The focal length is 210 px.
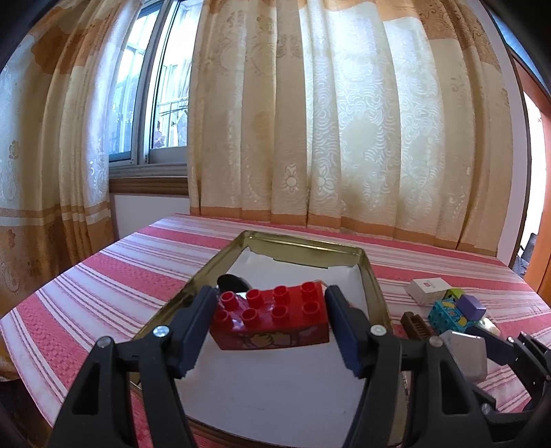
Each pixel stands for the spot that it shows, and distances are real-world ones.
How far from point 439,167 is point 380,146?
185 millimetres

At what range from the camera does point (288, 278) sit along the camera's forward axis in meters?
0.302

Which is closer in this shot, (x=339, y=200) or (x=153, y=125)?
(x=339, y=200)

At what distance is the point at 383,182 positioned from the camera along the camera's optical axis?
0.455 metres

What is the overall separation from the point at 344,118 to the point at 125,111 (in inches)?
34.02

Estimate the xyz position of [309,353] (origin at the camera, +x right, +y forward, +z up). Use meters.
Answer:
(0.038, 0.177, -0.112)

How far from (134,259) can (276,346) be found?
32.6 centimetres

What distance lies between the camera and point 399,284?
0.304 m

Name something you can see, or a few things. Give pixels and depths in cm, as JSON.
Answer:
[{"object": "shallow gold-coloured metal tin", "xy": [370, 272], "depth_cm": 24.3}, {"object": "red studded plastic building brick", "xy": [272, 315], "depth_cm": 9.8}]

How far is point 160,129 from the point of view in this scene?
0.702 m

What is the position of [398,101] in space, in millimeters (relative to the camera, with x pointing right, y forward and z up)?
(319, 367, 332)

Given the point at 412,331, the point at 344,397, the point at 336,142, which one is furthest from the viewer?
the point at 336,142

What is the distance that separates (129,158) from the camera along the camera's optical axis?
691mm

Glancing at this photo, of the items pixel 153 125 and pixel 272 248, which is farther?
pixel 153 125

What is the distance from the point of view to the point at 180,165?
64.9cm

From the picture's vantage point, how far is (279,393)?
0.135 m

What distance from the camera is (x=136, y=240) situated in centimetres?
39.3

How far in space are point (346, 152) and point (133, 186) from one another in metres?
0.732
